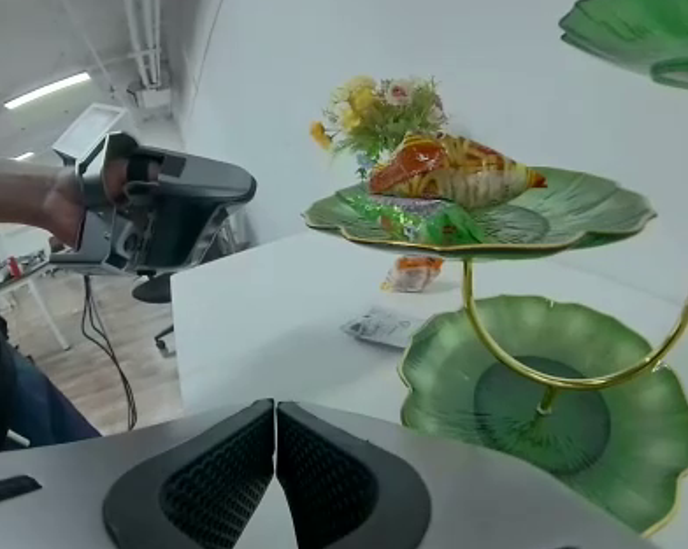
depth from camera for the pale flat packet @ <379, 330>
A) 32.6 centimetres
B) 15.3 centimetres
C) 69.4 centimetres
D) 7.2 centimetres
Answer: A)
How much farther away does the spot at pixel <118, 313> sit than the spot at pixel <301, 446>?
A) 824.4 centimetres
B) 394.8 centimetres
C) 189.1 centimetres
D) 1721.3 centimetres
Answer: C)
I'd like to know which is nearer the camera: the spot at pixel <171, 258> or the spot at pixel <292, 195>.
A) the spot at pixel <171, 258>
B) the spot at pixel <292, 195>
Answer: A)
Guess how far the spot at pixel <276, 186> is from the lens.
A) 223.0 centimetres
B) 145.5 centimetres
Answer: B)
